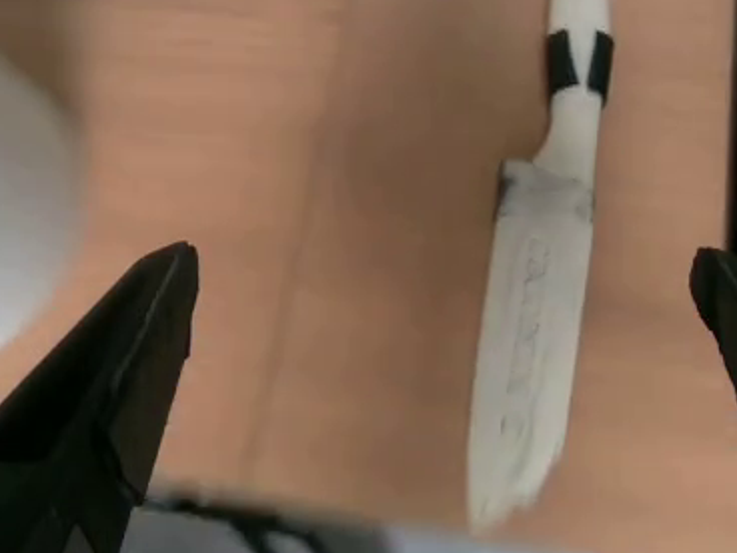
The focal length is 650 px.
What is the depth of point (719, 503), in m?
0.281
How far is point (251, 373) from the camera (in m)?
0.312
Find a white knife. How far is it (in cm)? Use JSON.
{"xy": [531, 321], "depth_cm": 29.7}
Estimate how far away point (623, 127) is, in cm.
33.7
